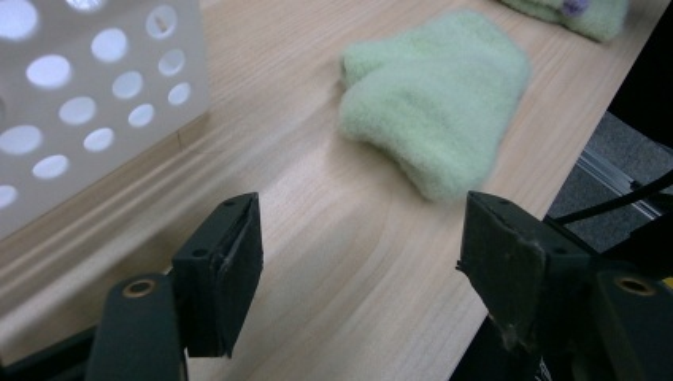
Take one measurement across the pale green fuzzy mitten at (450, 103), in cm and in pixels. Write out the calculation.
Physical size ≈ 7.3 cm
Edges: (370, 41), (499, 142)
Size in pixels = sqrt((499 - 370)^2 + (142 - 41)^2) = 164 px
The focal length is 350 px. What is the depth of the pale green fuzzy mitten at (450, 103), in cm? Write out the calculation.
Distance = focal length * physical size / size in pixels = 350 * 7.3 / 164 = 15.6 cm
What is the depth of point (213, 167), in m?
0.136
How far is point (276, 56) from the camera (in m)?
0.168
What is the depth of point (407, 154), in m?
0.138
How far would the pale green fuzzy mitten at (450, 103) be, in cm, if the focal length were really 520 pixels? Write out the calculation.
Distance = focal length * physical size / size in pixels = 520 * 7.3 / 164 = 23.1 cm
